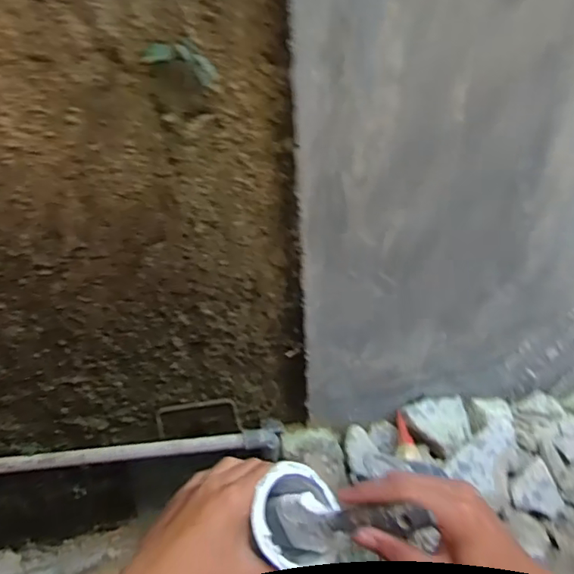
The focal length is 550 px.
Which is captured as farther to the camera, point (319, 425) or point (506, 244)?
point (319, 425)

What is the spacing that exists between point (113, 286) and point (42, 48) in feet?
0.947

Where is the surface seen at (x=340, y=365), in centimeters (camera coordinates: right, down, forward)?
(8.4, 12.4, 86.9)

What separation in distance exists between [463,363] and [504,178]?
36.8 centimetres

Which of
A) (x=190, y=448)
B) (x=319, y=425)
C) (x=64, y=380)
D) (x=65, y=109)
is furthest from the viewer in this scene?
(x=319, y=425)

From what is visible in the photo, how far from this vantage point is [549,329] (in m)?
0.958

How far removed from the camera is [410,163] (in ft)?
2.141

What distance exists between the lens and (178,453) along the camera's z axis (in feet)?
2.823

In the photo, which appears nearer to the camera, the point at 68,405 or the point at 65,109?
the point at 65,109

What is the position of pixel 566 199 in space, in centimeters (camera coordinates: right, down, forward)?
(38.8, -12.2, 76.5)

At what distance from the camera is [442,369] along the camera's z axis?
951 millimetres

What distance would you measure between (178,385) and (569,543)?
64.1cm

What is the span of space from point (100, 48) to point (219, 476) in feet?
1.366

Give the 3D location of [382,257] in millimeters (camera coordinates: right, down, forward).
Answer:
(127, -40, 736)

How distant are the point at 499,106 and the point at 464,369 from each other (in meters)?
0.489

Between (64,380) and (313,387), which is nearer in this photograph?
(64,380)

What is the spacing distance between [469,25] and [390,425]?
0.659 m

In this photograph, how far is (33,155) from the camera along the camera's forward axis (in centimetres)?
56.8

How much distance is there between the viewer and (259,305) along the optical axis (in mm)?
767

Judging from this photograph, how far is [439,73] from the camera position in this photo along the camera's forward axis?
23.57 inches

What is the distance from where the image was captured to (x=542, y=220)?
2.541ft

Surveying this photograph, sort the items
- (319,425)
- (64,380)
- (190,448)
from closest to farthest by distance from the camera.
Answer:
(64,380), (190,448), (319,425)

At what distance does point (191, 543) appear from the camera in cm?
44.3
